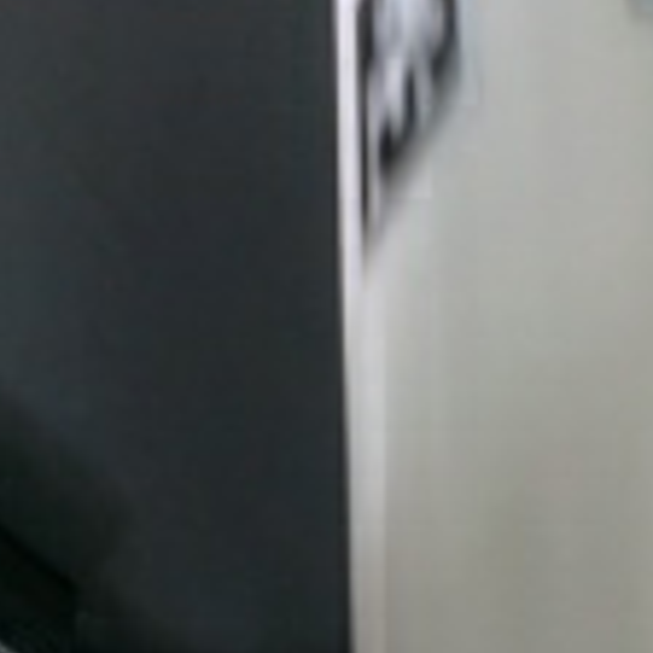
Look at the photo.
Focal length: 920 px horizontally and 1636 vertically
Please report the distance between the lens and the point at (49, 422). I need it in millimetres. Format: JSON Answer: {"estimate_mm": 395}
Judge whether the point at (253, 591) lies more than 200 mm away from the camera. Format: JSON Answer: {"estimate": true}
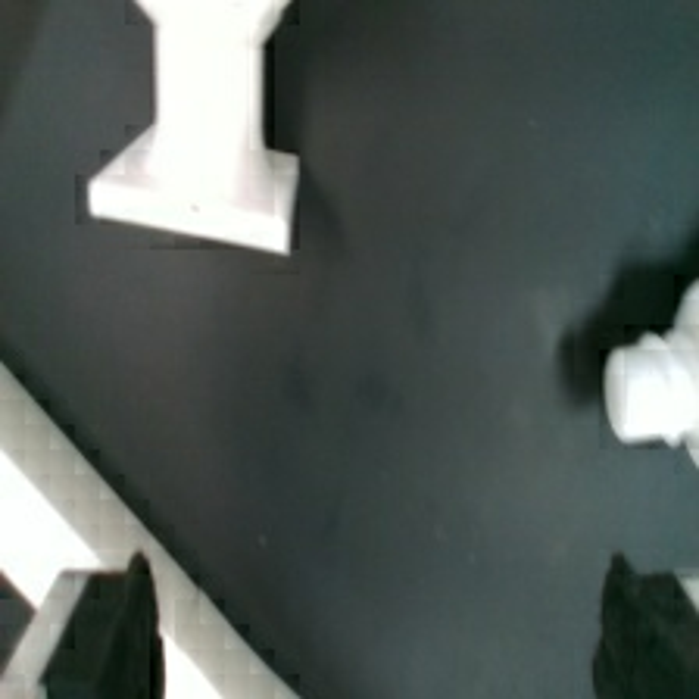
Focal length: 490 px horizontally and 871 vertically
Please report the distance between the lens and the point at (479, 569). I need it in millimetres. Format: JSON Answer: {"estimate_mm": 213}
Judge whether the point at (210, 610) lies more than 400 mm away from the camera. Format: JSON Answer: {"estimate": false}
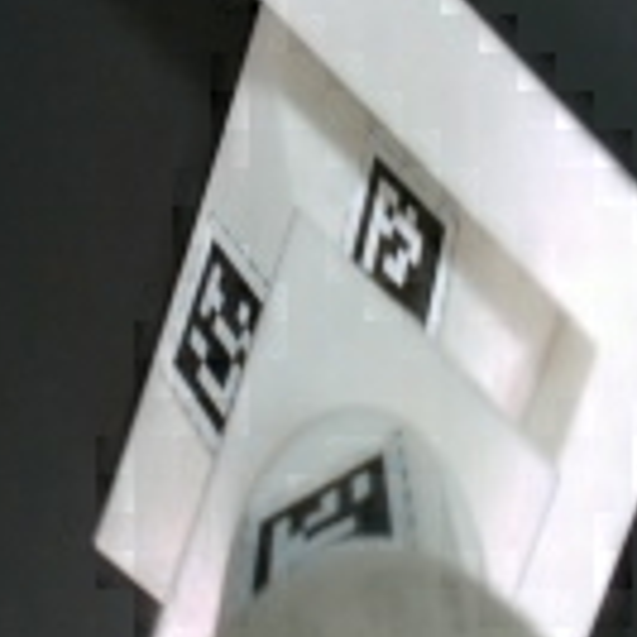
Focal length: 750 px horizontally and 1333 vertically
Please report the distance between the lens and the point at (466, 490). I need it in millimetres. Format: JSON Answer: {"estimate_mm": 134}
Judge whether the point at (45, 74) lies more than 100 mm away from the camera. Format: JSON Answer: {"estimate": true}
